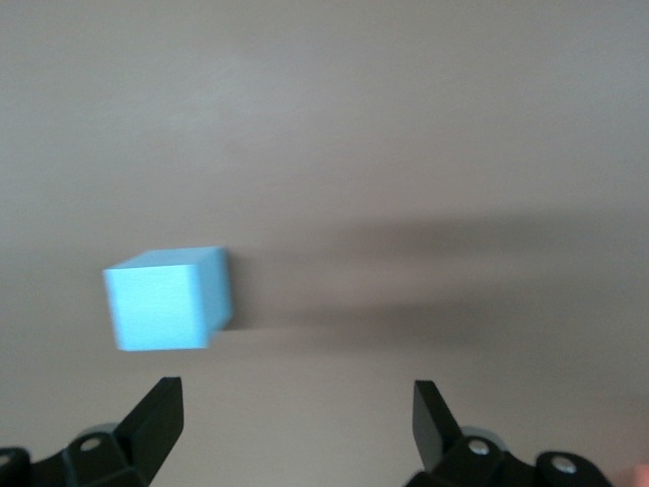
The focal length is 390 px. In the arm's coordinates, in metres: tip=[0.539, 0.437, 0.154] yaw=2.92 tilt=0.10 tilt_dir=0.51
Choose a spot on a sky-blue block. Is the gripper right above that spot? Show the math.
Sky-blue block: pixel (169, 301)
Spot straight below the gripper: (325, 284)
Error right in the picture ≈ -0.100 m
Error up in the picture ≈ 0.005 m (measured parallel to the ground, though from here the point appears below the landing spot)
Picture right, in the arm's axes = (cos(yaw), sin(yaw)) = (cos(2.92), sin(2.92)) = (-0.976, 0.220)
Picture up, in the arm's axes = (-sin(yaw), cos(yaw)) = (-0.220, -0.976)
Move = error right × picture right + error up × picture up = -0.100 × (-0.976, 0.220) + 0.005 × (-0.220, -0.976) = (0.097, -0.027) m
New position = tip + move = (0.539, 0.437) + (0.097, -0.027) = (0.636, 0.410) m
Length of the move = √(0.097² + (-0.027)²) = 0.101 m
Lined up (within 0.02 m)? 0.101 ≥ 0.02, so no
